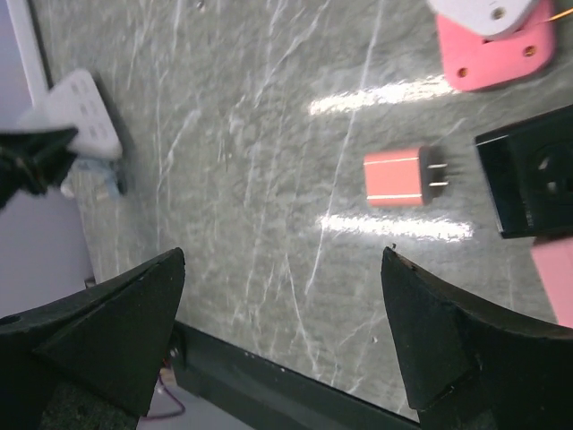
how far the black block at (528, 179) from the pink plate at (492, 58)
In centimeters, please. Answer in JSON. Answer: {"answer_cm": 8.3}
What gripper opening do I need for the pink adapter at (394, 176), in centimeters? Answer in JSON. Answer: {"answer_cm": 4.0}
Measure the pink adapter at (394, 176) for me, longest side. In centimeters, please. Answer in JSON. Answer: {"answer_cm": 5.6}
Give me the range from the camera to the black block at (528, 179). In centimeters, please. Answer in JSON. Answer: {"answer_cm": 17.4}
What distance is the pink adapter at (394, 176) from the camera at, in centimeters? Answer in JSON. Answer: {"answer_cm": 25.1}
